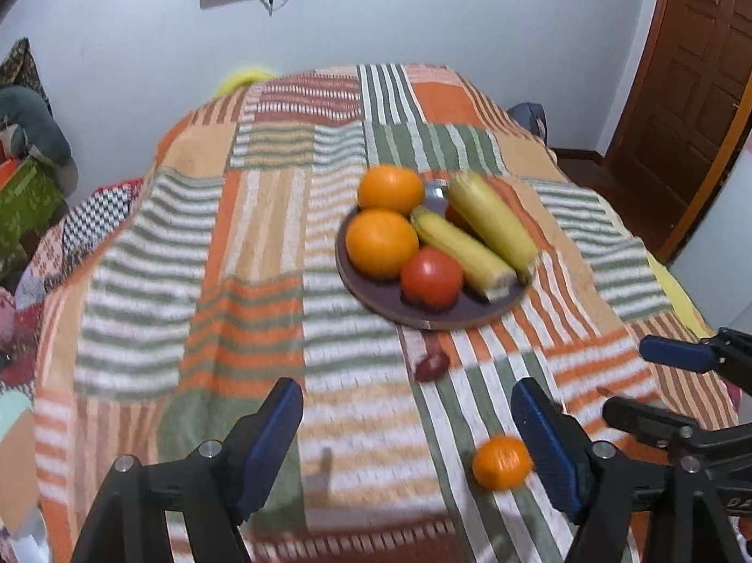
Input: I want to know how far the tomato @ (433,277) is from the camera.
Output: about 25.1 cm
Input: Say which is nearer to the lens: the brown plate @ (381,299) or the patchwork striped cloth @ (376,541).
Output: the patchwork striped cloth
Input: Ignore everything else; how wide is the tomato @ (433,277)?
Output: about 4.8 cm
